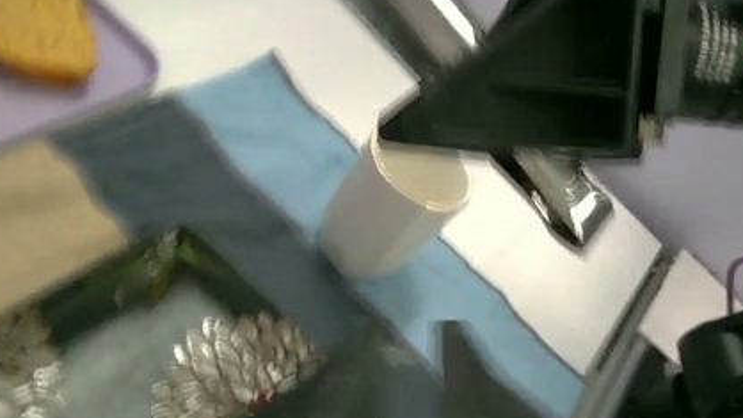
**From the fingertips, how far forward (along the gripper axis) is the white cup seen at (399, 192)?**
The white cup seen at (399, 192): 23.9 centimetres.

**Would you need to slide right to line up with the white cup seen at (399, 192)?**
No.

